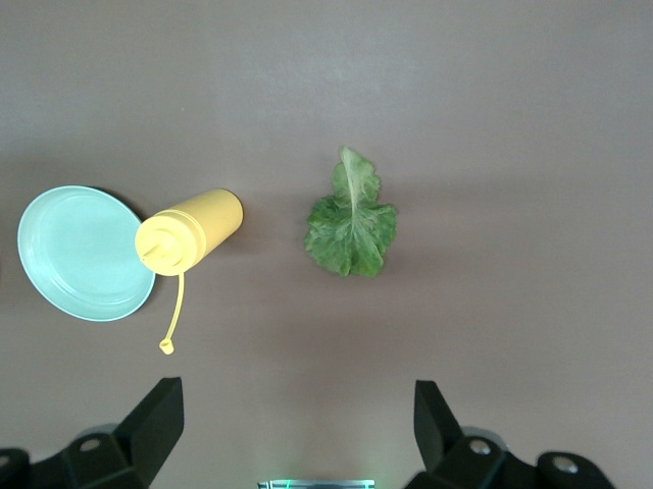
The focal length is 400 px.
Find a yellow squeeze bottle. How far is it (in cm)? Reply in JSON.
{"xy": [182, 233], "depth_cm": 37.8}
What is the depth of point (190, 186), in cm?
53.2
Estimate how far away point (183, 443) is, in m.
0.662
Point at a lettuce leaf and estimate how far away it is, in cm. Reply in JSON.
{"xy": [352, 228], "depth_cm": 51.6}
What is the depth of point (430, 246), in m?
0.530
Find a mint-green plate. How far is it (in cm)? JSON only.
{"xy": [80, 260], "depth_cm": 56.9}
